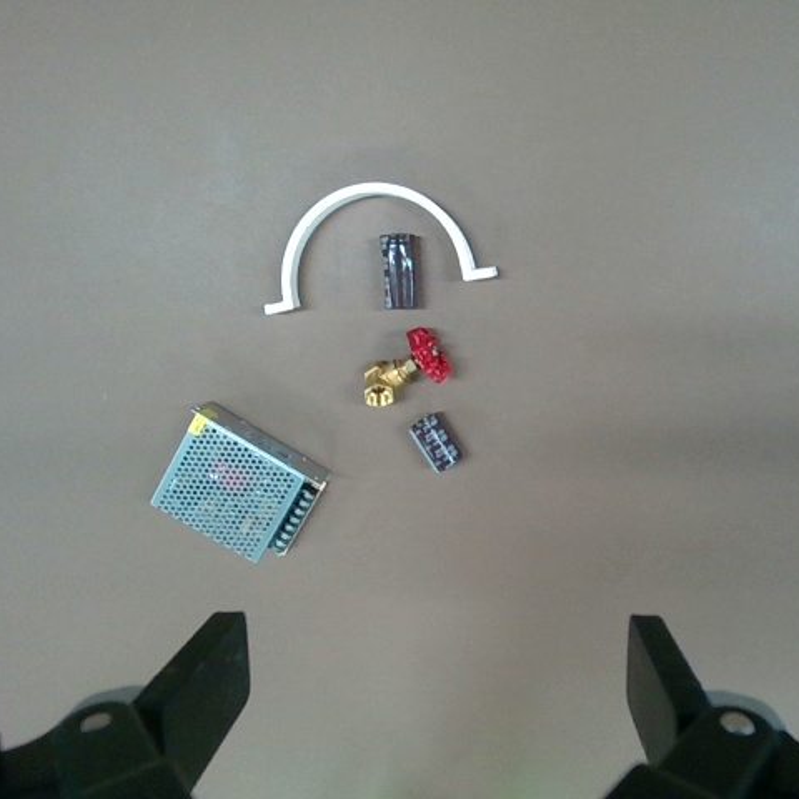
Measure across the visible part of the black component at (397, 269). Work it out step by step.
Actual span ≈ 6.1 cm
Edges: (397, 233), (399, 308)
Span in pixels = √((399 − 397)² + (308 − 233)²) = 75 px
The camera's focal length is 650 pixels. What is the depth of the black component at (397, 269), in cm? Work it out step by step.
Depth = focal length × actual span ÷ span in pixels = 650 × 6.1 ÷ 75 = 52.9 cm
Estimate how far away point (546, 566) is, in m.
0.615
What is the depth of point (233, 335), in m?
0.579
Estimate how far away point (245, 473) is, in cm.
57.1
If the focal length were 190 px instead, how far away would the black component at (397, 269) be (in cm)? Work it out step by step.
Depth = focal length × actual span ÷ span in pixels = 190 × 6.1 ÷ 75 = 15.5 cm
